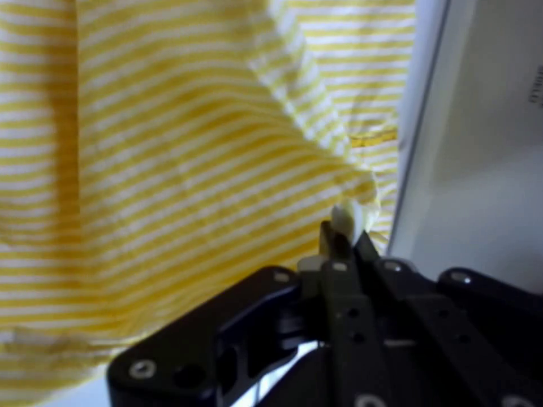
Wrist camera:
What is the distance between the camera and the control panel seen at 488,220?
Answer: 285 mm
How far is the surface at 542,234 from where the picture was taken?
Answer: 265 mm
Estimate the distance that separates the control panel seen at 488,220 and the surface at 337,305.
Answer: 227 mm
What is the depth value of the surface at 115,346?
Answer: 225 mm
